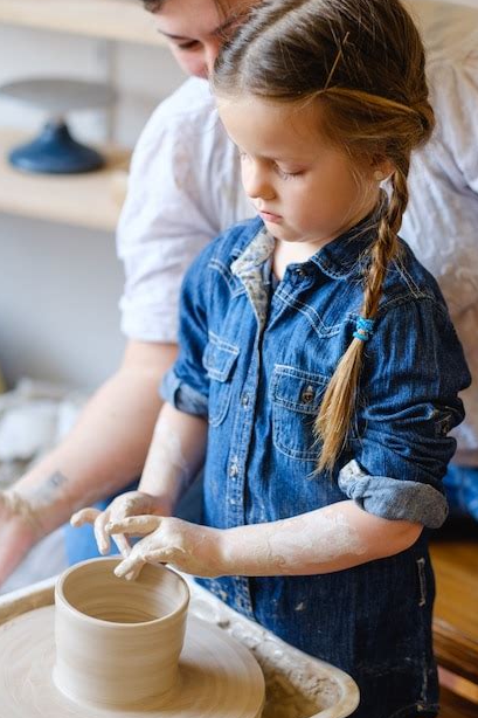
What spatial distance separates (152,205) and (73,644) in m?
0.67

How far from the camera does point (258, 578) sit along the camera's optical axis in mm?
1175

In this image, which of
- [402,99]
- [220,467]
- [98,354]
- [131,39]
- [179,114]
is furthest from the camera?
[98,354]

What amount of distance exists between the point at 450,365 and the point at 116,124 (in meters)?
1.44

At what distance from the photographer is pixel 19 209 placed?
202 cm

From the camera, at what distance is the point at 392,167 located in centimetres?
102

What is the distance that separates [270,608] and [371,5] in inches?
24.1

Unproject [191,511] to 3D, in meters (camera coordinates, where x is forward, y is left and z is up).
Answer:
(1.46, 0.06, -0.20)

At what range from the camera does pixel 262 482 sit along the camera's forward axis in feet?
3.73

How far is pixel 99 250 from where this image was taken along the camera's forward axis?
8.11 feet

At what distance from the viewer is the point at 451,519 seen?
147 cm

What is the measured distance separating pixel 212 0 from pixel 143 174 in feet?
1.19

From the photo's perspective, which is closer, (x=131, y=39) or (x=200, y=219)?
(x=200, y=219)

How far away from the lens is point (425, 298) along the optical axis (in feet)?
3.45

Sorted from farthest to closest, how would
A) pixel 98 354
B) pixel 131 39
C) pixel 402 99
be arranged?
pixel 98 354
pixel 131 39
pixel 402 99

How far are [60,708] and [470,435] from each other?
59 centimetres

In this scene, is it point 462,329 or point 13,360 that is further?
point 13,360

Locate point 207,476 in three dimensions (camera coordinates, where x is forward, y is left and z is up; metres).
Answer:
(1.22, 0.03, -0.13)

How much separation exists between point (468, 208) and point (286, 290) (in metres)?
0.32

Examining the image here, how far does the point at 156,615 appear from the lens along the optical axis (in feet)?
3.59

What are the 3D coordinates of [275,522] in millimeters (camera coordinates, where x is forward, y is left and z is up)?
(1076, -35, -157)

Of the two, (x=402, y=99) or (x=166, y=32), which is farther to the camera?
(x=166, y=32)

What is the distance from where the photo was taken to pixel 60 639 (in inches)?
40.5
